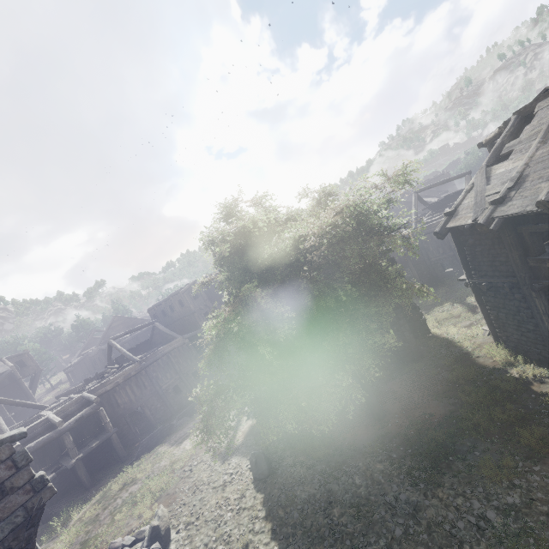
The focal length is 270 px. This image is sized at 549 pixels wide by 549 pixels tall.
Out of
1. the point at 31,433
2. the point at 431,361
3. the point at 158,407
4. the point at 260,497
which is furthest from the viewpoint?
the point at 158,407

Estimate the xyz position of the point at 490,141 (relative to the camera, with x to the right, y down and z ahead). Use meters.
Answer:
(11.29, -6.98, 14.37)

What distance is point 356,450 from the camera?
1112cm

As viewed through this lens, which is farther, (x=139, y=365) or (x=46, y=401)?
(x=46, y=401)

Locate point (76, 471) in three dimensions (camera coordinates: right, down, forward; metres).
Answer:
(-13.01, 12.95, 18.06)

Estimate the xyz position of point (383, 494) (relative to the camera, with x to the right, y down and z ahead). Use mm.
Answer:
(3561, 7164, 8938)

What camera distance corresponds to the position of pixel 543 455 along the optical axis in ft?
26.2

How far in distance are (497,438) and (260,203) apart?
37.2 feet

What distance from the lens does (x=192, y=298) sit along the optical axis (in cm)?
3147

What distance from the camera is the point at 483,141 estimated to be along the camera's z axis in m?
14.7

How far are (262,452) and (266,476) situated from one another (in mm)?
917

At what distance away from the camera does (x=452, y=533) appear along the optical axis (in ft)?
23.5

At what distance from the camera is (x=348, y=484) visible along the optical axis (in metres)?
9.86

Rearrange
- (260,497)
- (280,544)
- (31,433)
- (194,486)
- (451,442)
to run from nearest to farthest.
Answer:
(280,544) < (451,442) < (260,497) < (194,486) < (31,433)

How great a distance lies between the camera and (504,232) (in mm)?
10078

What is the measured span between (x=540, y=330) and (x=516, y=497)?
623cm

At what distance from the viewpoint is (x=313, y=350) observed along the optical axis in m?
9.87

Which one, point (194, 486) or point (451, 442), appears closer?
point (451, 442)

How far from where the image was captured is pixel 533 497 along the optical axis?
719 centimetres

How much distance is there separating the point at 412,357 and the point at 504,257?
7.51m

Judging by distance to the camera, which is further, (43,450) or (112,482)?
(43,450)

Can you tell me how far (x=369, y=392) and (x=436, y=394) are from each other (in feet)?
9.98

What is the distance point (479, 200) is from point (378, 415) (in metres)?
10.0
